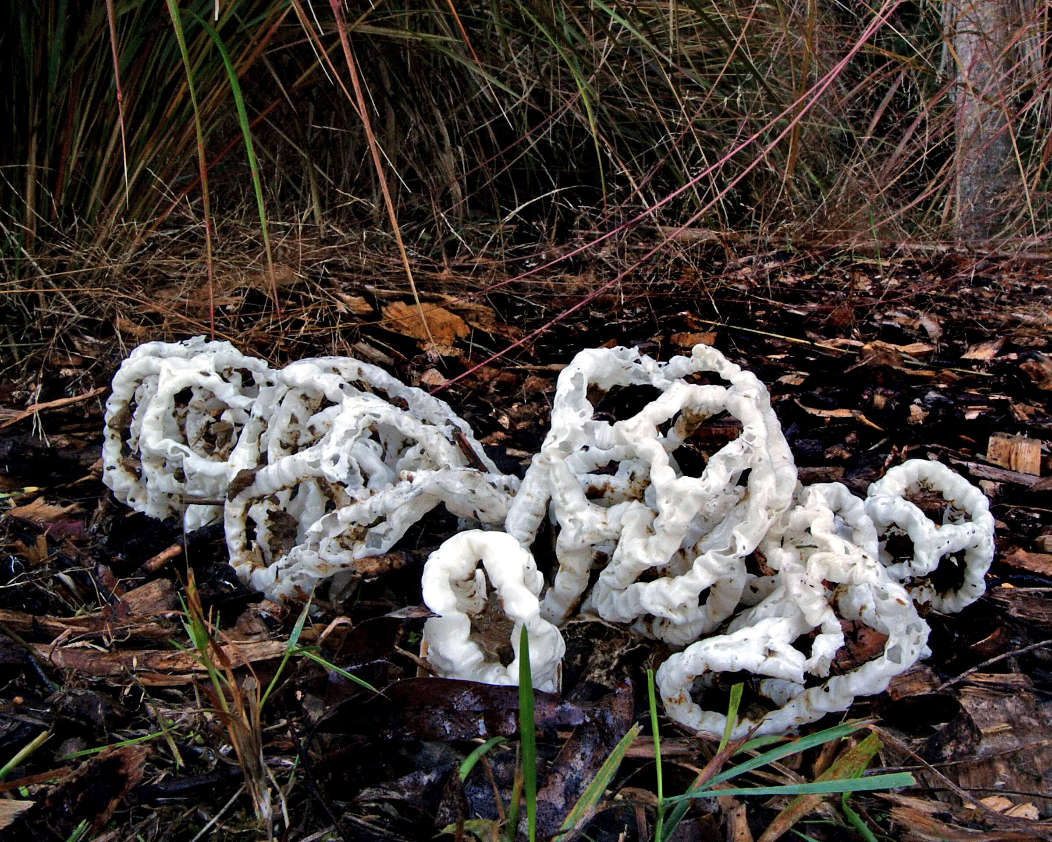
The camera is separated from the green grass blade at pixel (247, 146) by 47.3 cm.
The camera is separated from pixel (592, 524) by 42.9 cm.
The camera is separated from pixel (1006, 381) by 63.8 cm.
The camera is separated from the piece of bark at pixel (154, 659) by 44.9 cm.
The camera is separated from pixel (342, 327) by 65.5 cm.
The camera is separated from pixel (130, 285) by 66.8 cm.
